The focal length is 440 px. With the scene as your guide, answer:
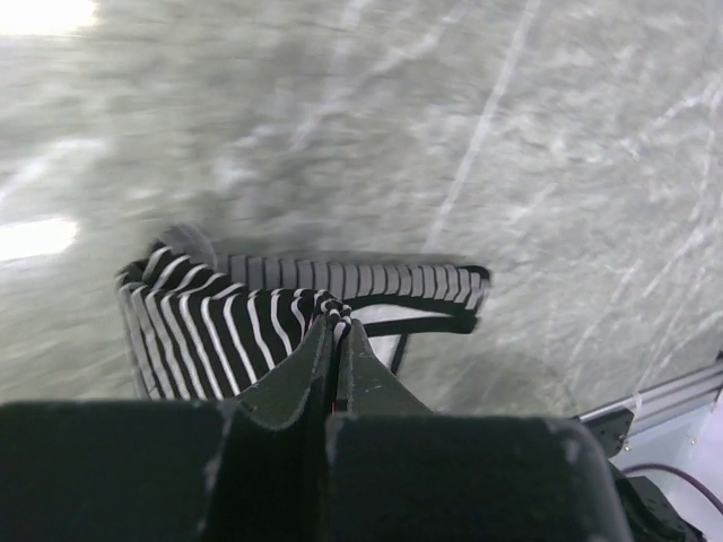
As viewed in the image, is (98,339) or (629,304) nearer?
(98,339)

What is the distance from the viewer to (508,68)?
0.275 metres

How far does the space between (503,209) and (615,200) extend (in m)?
0.118

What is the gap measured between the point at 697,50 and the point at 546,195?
16.0 centimetres

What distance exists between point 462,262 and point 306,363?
0.243 m

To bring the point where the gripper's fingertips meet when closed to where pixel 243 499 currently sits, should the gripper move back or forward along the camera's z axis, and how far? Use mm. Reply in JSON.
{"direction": "back", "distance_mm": 106}

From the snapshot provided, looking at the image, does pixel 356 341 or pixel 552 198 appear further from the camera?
pixel 552 198

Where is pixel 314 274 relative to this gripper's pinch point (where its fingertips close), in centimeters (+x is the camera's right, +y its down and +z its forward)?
(-2.2, -1.7, 12.3)

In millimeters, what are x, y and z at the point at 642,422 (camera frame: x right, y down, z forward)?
(356, 188, 551)

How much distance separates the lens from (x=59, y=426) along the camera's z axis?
3.3 centimetres

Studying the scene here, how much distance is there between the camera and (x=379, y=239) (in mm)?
289

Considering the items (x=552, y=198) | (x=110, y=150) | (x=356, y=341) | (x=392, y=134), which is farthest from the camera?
(x=552, y=198)

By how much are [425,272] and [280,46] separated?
16.6 centimetres

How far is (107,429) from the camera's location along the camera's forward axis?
33mm

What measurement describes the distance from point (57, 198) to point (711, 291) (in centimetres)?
60.9

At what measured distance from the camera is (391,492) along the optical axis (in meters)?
0.030

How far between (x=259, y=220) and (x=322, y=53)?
95 mm

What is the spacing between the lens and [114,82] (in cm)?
19.9

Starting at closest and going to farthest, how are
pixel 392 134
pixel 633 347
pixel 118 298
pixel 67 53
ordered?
1. pixel 67 53
2. pixel 118 298
3. pixel 392 134
4. pixel 633 347

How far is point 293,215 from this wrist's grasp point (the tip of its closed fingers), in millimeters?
126

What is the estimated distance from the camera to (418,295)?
1.007ft

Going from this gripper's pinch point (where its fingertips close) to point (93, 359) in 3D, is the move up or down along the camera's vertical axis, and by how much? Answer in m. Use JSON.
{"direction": "down", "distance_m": 0.031}

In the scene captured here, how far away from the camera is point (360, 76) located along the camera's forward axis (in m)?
0.241

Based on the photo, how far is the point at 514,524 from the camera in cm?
2.9

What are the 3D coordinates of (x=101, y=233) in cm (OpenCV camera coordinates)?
(-13.1, -2.1, 22.2)

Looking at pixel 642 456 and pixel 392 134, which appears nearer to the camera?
pixel 392 134

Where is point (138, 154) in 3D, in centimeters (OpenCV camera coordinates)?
(-10.8, -5.8, 21.4)
